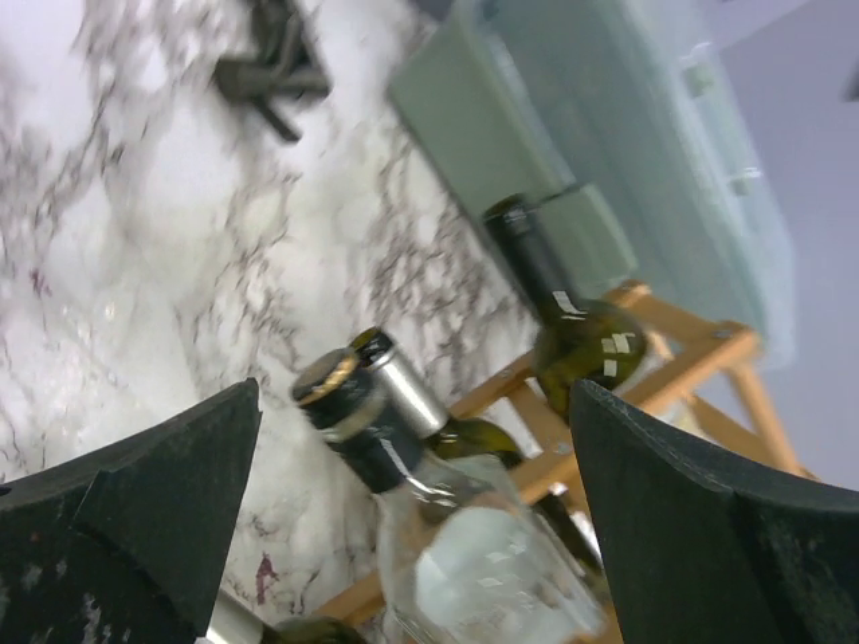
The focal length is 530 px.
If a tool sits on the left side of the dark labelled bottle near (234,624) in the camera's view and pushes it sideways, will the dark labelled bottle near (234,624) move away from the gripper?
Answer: no
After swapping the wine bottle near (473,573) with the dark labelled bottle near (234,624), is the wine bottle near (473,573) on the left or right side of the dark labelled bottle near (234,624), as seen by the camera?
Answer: left
